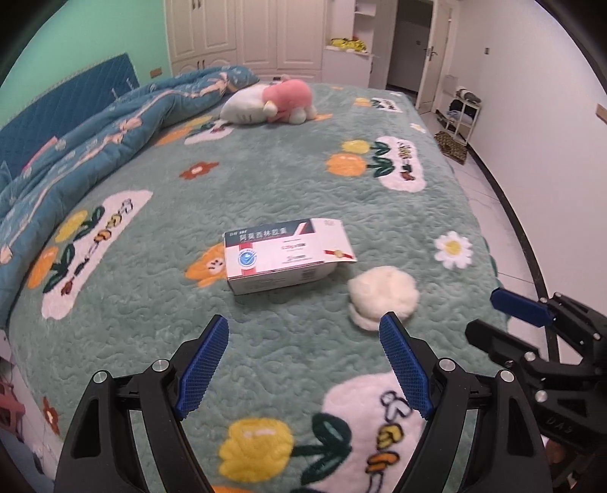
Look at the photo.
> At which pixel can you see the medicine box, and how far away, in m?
(280, 256), 0.242 m
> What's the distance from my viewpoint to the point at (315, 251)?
About 0.247 m
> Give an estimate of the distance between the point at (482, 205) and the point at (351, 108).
About 1.256 m
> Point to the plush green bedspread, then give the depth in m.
(170, 303), 0.252 m
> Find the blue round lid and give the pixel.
Blue round lid not found
